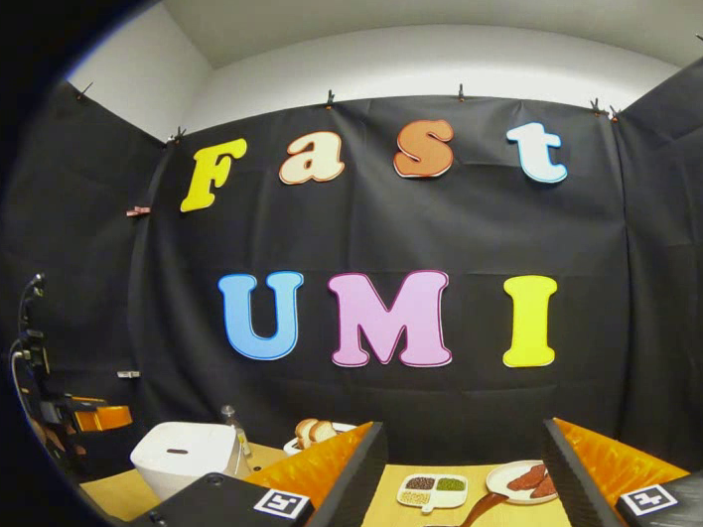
[INFO] wooden spoon pixel: (x=469, y=521)
[INFO] depth of the point at (x=698, y=440): 29.3 cm
